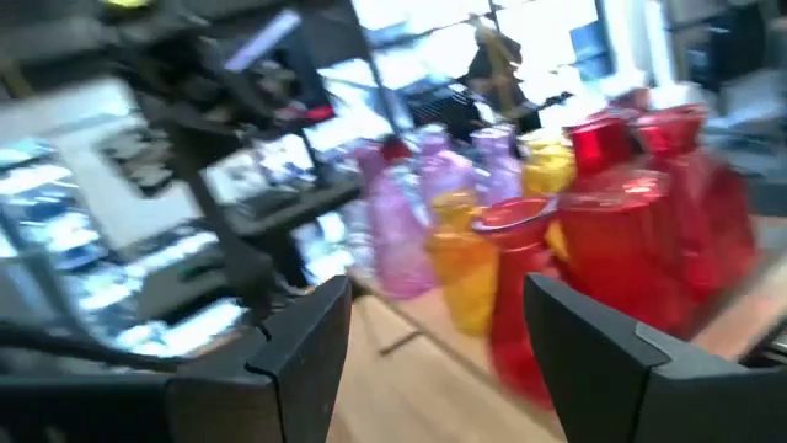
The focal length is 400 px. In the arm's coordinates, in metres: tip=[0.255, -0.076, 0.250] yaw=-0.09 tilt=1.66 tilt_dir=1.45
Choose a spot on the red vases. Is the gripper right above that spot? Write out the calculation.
Red vases: pixel (615, 234)
Going straight down, the gripper lands: below the image
Error right in the image ~ 0.088 m
Error up in the image ~ 0.094 m
Image right, in the arm's axes = (cos(yaw), sin(yaw)) = (cos(-0.09), sin(-0.09)) = (0.996, -0.090)
Image up, in the arm's axes = (-sin(yaw), cos(yaw)) = (0.090, 0.996)
Move = error right * image right + error up * image up = 0.088 * (0.996, -0.090) + 0.094 * (0.090, 0.996) = (0.096, 0.086) m
Target = tip + move = (0.255, -0.076) + (0.096, 0.086) = (0.351, 0.010) m
Distance to move = sqrt(0.096**2 + 0.086**2) = 0.129 m
Lined up (within 0.02 m)? 0.129 >= 0.02, so no
